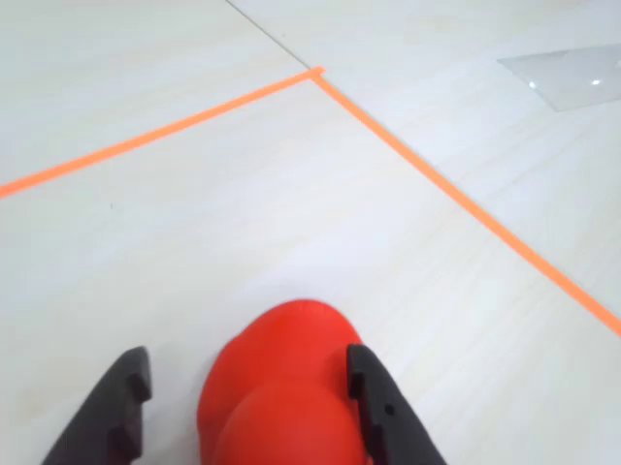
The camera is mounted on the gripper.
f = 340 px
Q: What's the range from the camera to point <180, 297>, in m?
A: Point <180, 297> sits about 0.160 m away.
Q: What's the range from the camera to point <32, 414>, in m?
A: Point <32, 414> sits about 0.123 m away.
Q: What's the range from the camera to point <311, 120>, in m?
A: Point <311, 120> sits about 0.246 m away.
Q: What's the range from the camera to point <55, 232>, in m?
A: Point <55, 232> sits about 0.174 m away.
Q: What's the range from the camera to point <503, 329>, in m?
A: Point <503, 329> sits about 0.168 m away.
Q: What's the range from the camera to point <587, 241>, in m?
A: Point <587, 241> sits about 0.212 m away.
